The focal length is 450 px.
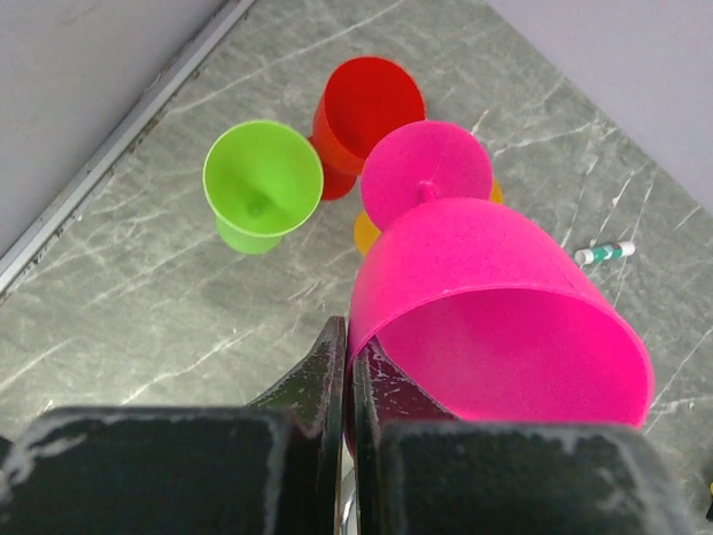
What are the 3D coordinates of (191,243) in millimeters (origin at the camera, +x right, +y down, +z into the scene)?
(-168, -24, 455)

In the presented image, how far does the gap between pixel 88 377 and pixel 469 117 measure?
0.505m

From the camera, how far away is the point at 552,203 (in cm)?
57.9

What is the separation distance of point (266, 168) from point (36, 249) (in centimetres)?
24.5

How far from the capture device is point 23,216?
418mm

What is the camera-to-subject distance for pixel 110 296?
43.2 centimetres

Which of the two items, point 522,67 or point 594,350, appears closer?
point 594,350

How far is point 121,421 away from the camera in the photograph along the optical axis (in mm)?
33

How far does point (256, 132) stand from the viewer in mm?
325

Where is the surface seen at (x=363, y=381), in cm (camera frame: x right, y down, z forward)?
(0.1, 2.3, 9.2)

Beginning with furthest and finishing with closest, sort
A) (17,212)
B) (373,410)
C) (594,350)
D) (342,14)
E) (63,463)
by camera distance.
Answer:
(342,14), (17,212), (594,350), (373,410), (63,463)

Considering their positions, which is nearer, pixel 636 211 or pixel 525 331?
pixel 525 331

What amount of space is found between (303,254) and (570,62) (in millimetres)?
427

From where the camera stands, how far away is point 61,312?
0.419m

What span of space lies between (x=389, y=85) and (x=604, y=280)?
0.414 metres

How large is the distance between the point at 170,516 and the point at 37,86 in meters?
0.395

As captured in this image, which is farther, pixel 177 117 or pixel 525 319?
pixel 177 117

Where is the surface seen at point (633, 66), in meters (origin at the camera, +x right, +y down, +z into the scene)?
(0.330, -0.240, 0.533)

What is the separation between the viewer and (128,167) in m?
0.444

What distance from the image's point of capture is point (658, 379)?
1.997 feet

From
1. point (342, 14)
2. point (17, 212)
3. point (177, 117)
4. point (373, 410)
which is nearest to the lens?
point (373, 410)

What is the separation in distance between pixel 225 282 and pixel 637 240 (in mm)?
546

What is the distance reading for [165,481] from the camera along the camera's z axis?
0.030 meters
